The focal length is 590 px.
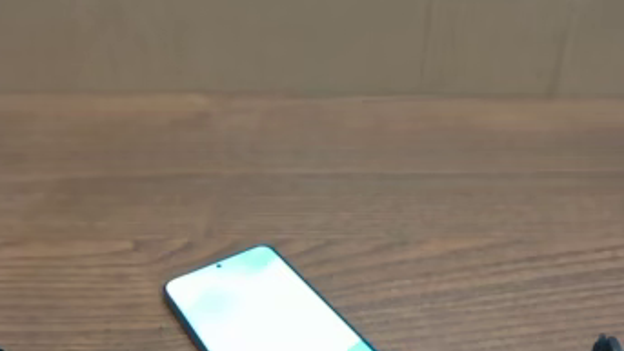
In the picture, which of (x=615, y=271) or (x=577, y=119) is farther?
(x=577, y=119)

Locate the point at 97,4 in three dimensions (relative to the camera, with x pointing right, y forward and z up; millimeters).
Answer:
(-206, 563, 164)

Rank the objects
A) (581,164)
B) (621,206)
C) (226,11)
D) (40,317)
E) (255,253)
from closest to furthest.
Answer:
(40,317) < (255,253) < (621,206) < (581,164) < (226,11)

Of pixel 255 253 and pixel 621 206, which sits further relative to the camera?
pixel 621 206

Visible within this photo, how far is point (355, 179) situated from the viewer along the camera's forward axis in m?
0.469

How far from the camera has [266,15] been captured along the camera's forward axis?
0.579 m

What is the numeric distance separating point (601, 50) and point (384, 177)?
0.313 m

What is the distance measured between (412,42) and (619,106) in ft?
0.747

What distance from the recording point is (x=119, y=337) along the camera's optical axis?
0.321 m

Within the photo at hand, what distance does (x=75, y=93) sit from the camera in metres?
0.598

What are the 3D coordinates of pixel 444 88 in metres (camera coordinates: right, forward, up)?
(0.141, 0.629, 0.093)

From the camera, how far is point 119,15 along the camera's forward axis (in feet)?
1.867

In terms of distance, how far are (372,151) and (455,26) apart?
0.182m

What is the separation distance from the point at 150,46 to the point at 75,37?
72 mm

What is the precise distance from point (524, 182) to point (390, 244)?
0.476 ft

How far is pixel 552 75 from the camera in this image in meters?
0.628

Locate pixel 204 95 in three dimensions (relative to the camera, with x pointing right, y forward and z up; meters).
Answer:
(-0.110, 0.601, 0.082)

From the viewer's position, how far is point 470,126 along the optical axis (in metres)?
0.559

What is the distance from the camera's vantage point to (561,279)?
37.5 centimetres

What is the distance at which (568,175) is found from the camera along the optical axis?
1.599 feet

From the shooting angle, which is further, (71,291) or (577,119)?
(577,119)

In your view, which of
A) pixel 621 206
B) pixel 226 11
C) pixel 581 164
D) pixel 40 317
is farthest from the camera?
pixel 226 11

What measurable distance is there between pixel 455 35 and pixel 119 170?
35.5 cm
